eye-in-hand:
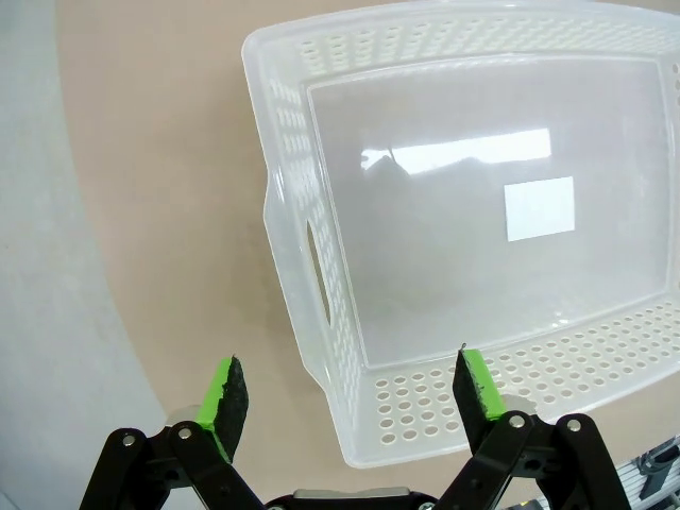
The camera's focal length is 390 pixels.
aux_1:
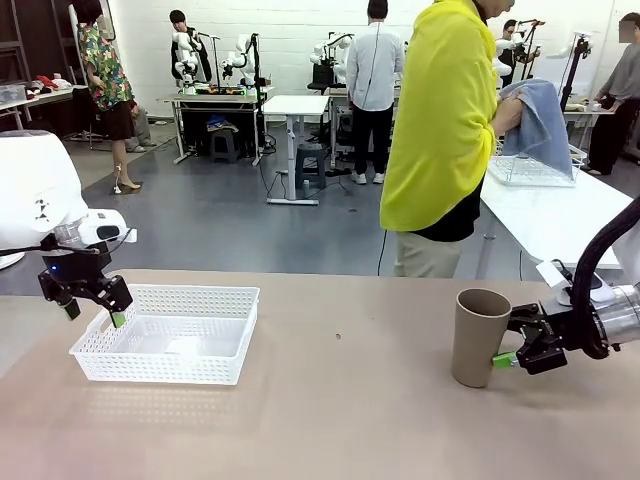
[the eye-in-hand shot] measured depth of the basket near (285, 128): 15.4 centimeters.
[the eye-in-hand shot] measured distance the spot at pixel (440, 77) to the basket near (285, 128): 10.2 centimeters.
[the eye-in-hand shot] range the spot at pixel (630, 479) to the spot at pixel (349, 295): 76.3 centimeters.
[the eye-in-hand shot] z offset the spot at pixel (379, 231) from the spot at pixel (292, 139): 6.0 centimeters.
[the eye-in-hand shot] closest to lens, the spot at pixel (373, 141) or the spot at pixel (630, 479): The spot at pixel (373, 141).
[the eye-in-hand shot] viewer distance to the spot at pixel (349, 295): 23.6 centimeters.
